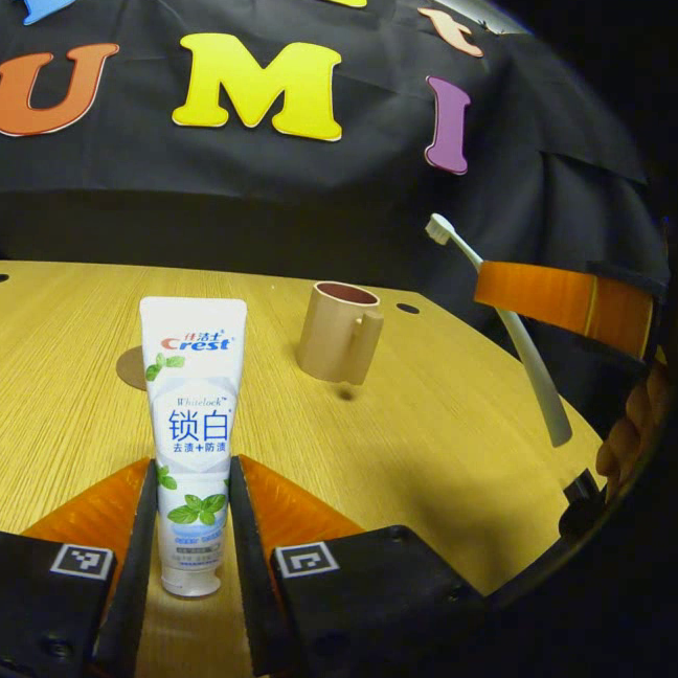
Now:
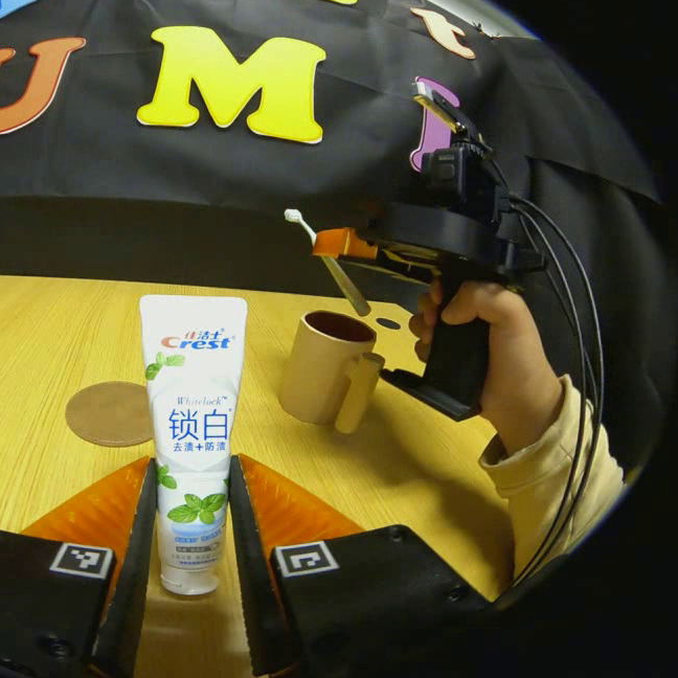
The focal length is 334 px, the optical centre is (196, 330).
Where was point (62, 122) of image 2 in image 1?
[102, 122]
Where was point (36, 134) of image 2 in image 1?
[78, 133]
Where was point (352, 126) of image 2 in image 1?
[368, 124]
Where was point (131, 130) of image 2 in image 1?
[166, 129]
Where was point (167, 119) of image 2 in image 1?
[200, 120]
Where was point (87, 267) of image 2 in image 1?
[129, 253]
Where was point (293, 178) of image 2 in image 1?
[316, 172]
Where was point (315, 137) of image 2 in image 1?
[335, 135]
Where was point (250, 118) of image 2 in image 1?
[275, 119]
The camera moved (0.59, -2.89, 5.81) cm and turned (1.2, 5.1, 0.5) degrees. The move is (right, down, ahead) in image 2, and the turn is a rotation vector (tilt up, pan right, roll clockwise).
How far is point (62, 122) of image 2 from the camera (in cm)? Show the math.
Match in image 1: (102, 122)
Lens distortion: too large to triangulate
Estimated depth ~ 44.2 cm
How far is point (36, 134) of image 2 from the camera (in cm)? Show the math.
Match in image 1: (78, 133)
Lens distortion: too large to triangulate
Estimated depth ~ 44.1 cm
